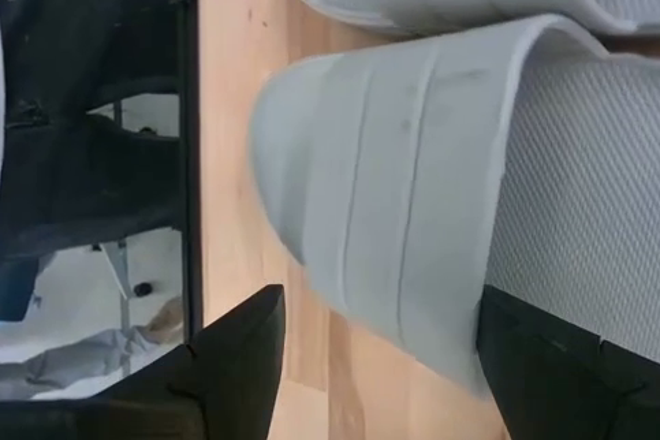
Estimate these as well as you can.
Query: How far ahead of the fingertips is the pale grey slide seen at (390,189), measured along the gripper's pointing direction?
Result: 2.5 centimetres
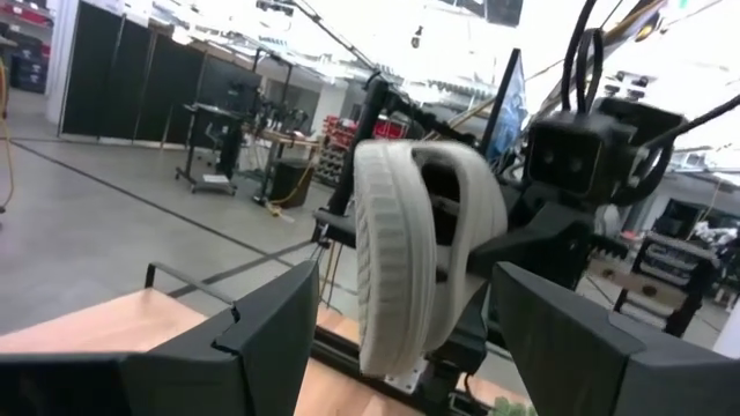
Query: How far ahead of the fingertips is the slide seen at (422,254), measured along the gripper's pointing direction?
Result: 2.7 centimetres
